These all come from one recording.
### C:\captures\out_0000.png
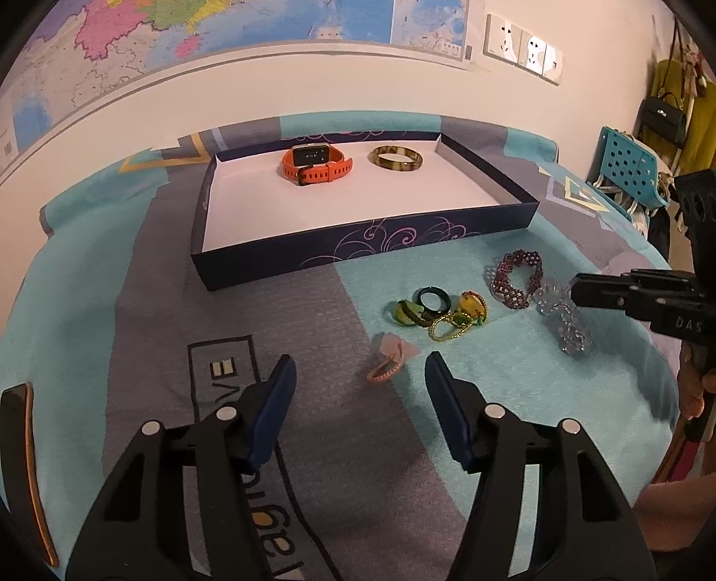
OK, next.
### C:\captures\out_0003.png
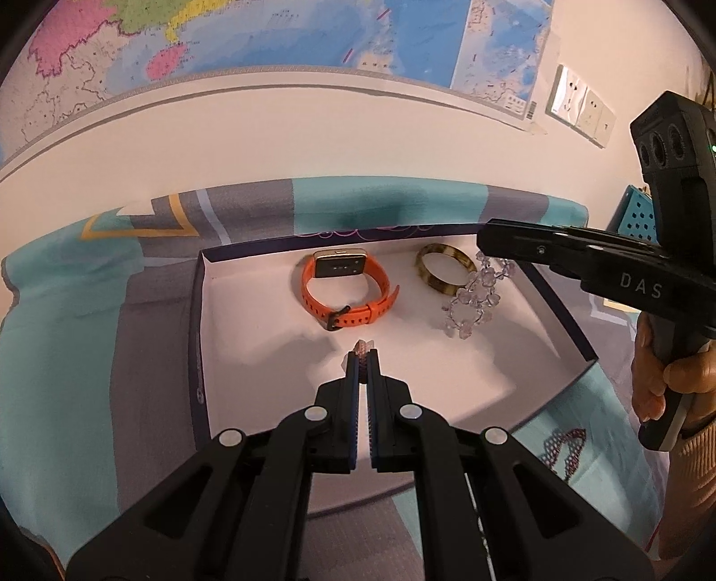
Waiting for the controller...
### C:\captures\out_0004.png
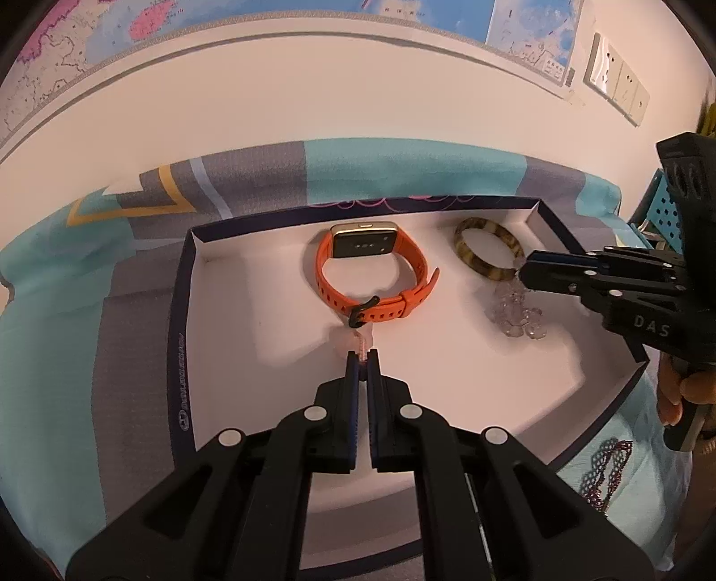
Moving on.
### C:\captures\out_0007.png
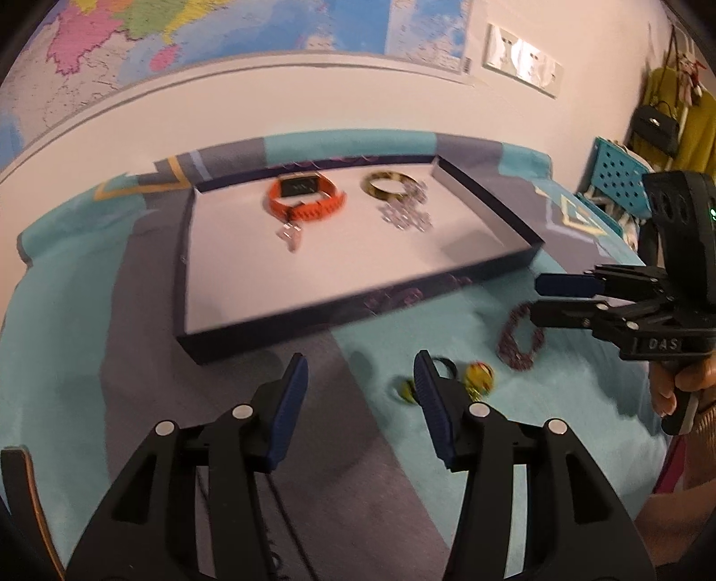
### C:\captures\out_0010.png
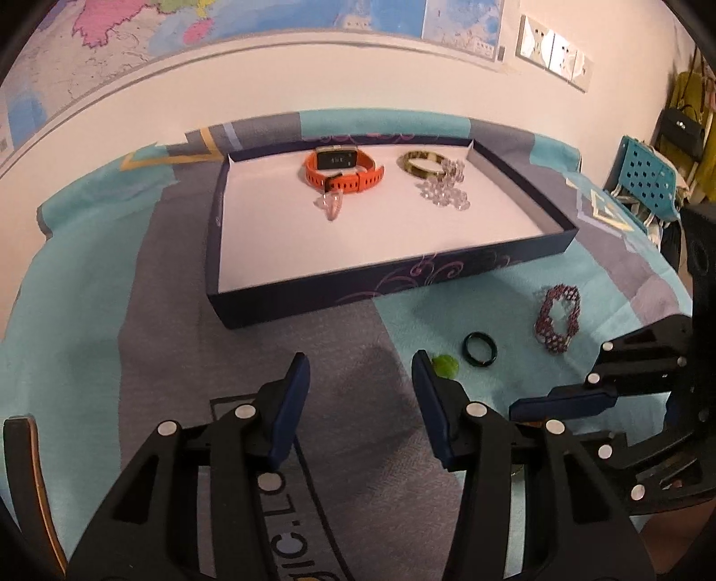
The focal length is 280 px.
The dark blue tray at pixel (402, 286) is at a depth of 17 cm.
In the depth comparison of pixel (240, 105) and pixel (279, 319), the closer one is pixel (279, 319).
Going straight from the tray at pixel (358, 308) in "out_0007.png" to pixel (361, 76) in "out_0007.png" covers 31 cm.
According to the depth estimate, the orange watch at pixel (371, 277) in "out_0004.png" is 17 cm from the camera.
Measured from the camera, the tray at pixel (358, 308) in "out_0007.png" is 16 cm away.
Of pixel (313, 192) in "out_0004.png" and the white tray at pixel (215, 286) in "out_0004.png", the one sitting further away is pixel (313, 192) in "out_0004.png".
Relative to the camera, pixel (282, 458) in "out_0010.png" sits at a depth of 7 cm.
